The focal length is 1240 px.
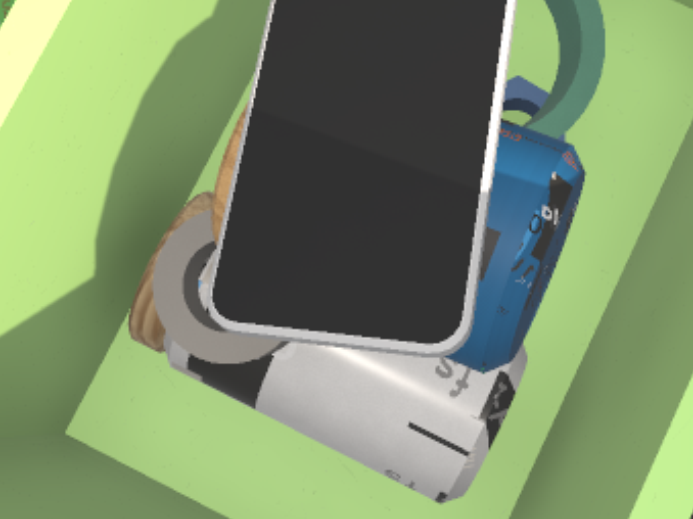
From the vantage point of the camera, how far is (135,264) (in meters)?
0.492

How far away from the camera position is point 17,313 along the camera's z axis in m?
0.384

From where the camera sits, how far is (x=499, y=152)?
0.351m

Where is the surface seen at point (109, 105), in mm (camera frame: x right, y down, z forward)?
(-71, -46, 372)

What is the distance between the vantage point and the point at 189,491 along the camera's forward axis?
508mm

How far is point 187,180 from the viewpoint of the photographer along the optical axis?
505mm

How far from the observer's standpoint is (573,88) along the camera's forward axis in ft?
1.557

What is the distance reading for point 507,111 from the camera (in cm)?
52.1

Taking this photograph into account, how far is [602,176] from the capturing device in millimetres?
516

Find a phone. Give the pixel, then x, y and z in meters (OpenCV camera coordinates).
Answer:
[375, 113], at (0.008, -0.041, 0.344)

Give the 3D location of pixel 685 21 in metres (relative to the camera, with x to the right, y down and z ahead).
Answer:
(0.145, -0.101, 0.522)
